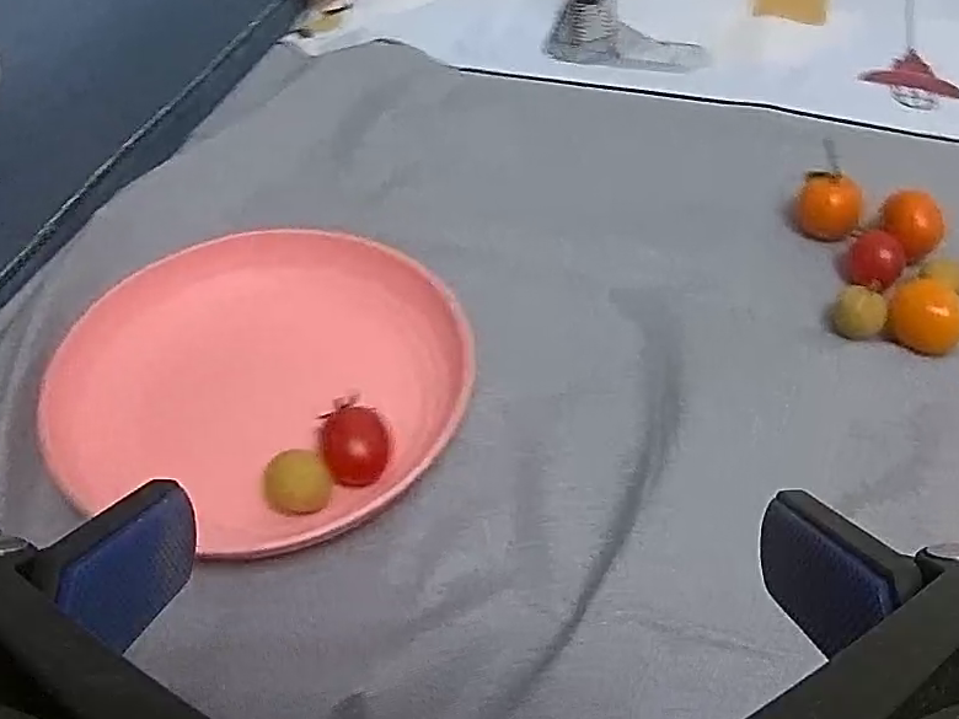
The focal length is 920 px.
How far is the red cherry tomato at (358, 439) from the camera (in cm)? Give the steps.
Actual size ≈ 3.1 cm
Opposite edges: (328, 470), (380, 418)
Apparent size = √((380 − 328)² + (470 − 418)²) = 74 px
Depth = focal length × actual size ÷ apparent size = 920 × 3.1 ÷ 74 = 38.5 cm
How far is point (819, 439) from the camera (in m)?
0.381
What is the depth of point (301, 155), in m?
0.575
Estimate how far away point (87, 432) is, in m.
0.391
